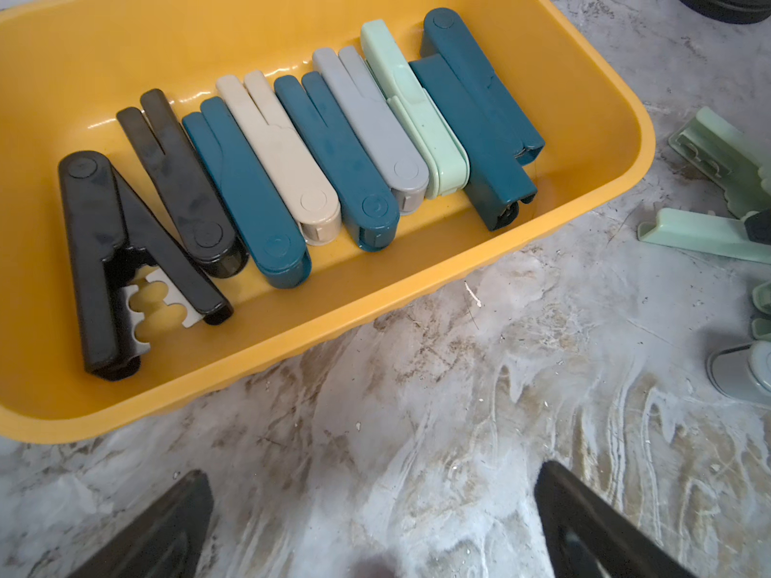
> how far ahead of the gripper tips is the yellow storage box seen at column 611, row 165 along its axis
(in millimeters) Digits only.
142
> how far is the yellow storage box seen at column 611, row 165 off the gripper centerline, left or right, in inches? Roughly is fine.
6 right
